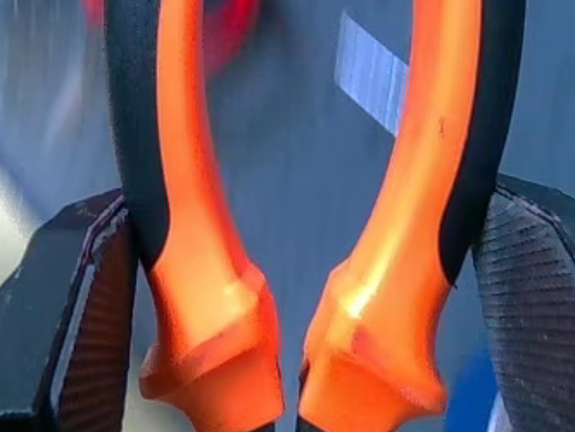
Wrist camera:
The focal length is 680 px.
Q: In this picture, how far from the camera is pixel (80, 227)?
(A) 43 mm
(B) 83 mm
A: B
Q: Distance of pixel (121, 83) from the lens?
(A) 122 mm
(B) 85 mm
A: B
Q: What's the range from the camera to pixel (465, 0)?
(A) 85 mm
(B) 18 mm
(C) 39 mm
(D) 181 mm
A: A
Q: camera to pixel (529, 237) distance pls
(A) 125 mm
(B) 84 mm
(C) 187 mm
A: B
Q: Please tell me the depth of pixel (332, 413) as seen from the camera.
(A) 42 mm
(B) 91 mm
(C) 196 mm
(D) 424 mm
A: B
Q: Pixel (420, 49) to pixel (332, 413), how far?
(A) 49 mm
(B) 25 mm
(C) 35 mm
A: A
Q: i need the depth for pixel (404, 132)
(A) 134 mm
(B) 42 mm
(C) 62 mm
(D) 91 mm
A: D
